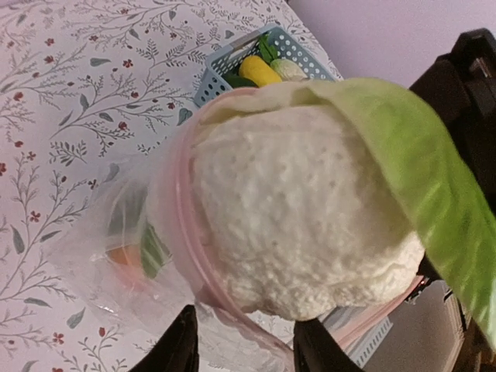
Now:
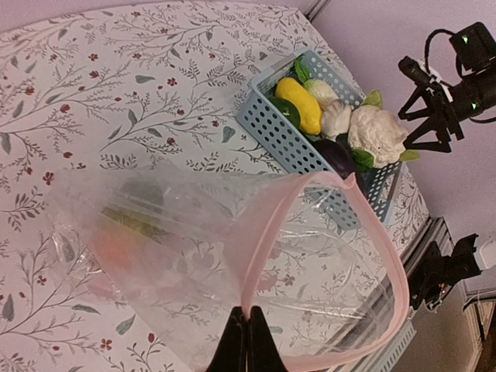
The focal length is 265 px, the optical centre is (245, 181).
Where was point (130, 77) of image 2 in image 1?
[85, 60]
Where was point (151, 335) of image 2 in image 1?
[102, 329]
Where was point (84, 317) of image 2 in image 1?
[36, 310]
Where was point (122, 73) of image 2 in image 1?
[77, 56]
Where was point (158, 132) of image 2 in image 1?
[110, 117]
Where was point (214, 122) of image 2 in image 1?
[170, 104]
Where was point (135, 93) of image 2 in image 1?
[88, 77]
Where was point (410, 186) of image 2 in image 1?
hidden
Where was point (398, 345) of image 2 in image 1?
[373, 338]
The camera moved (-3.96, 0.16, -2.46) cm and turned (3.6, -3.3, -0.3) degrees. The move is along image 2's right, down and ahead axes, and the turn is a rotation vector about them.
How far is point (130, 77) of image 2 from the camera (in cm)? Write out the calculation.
Same point in image 1: (85, 60)
Lens distortion: too large to triangulate
Depth ~ 36.3 cm
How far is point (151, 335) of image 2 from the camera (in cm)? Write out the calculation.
Same point in image 1: (102, 329)
Lens distortion: too large to triangulate
Depth ~ 25.7 cm
